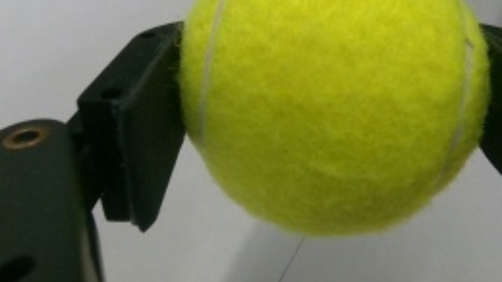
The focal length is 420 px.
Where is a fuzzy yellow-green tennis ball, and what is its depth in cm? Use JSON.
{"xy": [334, 84], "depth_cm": 5.8}
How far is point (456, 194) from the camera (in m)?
0.198
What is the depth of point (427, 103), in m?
0.062
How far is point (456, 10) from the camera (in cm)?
6.8
